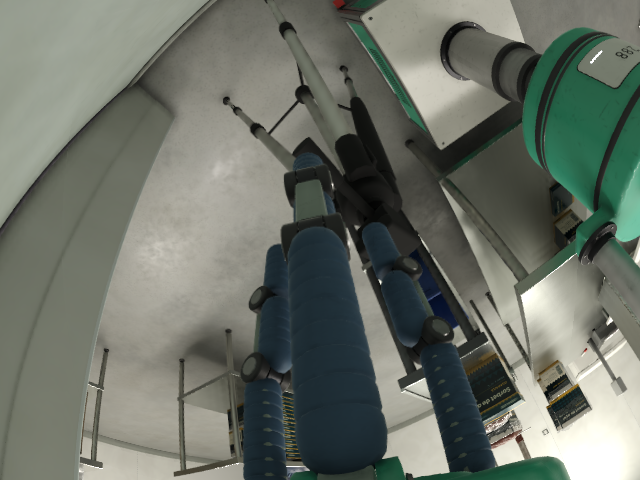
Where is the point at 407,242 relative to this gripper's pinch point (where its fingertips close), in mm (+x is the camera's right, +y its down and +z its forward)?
(70, 6, 87)

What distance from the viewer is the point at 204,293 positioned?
1753 millimetres

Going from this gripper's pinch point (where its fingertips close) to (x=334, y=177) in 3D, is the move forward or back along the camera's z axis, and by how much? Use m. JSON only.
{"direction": "forward", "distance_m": 0.081}

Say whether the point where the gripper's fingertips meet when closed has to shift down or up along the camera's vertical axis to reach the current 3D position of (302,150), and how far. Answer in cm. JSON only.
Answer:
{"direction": "up", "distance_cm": 6.3}

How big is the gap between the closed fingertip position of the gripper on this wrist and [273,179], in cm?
124.4

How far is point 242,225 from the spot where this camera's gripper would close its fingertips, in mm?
1377

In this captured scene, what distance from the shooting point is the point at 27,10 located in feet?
0.272

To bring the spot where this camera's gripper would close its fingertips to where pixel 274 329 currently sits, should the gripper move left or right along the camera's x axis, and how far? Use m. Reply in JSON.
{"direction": "left", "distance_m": 0.022}

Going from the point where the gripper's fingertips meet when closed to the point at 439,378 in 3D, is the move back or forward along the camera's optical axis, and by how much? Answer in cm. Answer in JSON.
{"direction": "back", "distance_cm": 6.8}

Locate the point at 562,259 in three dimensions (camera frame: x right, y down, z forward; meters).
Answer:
(0.636, 0.051, 0.698)

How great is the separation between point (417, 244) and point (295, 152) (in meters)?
0.125

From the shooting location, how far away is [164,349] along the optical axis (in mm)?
2050

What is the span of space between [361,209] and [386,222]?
3.6cm

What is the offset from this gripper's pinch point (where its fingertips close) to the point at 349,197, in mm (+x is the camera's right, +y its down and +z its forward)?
(23, -31, 94)

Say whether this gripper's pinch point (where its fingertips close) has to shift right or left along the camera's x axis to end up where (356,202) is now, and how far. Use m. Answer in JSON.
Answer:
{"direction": "right", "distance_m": 0.029}

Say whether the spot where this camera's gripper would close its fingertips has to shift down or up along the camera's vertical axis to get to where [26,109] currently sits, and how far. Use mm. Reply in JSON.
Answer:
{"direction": "up", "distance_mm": 105}

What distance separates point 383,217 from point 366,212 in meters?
0.029

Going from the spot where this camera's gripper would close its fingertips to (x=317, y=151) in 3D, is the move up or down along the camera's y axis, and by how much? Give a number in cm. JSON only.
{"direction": "up", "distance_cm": 6.4}

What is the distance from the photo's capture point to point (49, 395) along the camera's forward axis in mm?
293

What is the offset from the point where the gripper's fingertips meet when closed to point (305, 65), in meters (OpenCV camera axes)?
(-0.022, -0.239, 0.239)
